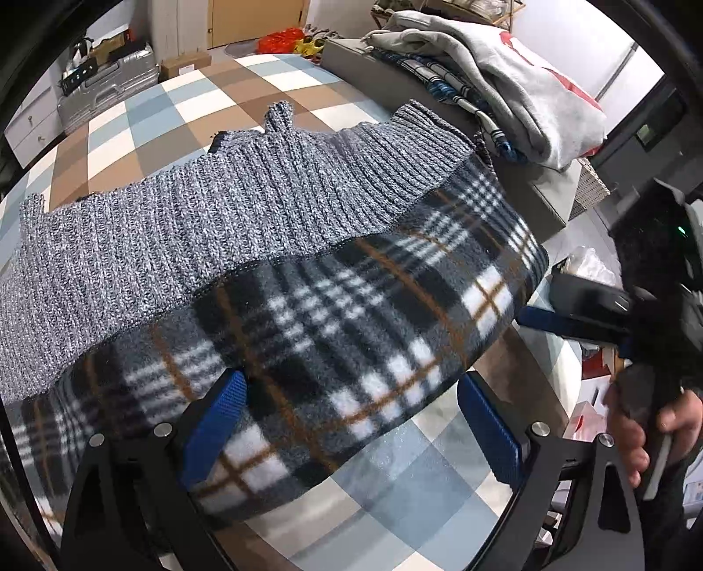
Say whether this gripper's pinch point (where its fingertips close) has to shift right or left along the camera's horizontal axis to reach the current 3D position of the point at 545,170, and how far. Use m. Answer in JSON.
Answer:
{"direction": "right", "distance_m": 0.245}

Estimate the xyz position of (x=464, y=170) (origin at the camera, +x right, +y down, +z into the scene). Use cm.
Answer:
(8.8, -10.0, 17.5)

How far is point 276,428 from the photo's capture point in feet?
0.336

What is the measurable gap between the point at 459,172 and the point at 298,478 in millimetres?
216

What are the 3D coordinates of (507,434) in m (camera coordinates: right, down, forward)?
(0.048, 0.040, 0.066)

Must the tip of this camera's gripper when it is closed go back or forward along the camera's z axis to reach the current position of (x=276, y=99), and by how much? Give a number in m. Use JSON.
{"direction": "forward", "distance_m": 0.091}

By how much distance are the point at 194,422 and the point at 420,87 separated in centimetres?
34.2

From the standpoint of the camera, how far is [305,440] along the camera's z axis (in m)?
0.103

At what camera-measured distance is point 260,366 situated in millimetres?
111

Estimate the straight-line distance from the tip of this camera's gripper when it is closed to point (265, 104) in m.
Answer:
0.267

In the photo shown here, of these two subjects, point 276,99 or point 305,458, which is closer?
point 305,458

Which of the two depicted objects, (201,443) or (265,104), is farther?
(265,104)

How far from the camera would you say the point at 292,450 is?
0.333 ft

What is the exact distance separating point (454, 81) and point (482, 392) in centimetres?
29.0

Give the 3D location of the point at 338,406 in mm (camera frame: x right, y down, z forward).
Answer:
(-4, 43, 109)

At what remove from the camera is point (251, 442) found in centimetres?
9.8

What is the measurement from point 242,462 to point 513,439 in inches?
4.02

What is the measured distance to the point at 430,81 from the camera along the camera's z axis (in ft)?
0.681

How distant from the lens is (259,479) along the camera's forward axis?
0.095 metres

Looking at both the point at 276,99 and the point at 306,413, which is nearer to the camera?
the point at 306,413

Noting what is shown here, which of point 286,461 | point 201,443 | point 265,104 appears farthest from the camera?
point 265,104

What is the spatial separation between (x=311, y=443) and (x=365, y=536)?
0.085 metres

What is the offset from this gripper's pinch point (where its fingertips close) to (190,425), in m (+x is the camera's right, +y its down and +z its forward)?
(-0.048, 0.002, -0.064)

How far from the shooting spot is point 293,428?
0.104m

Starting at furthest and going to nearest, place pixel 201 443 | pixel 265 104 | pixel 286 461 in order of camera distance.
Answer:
pixel 265 104 > pixel 286 461 > pixel 201 443

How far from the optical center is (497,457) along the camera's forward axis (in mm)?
69

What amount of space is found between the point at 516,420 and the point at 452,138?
19.8 cm
